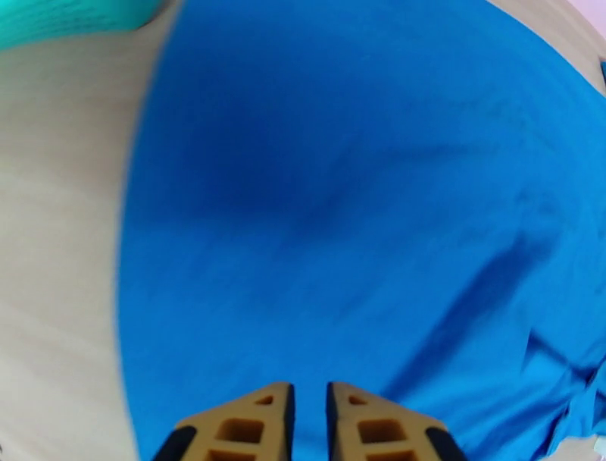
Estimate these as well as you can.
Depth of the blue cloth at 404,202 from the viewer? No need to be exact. I'd estimate 16 cm.
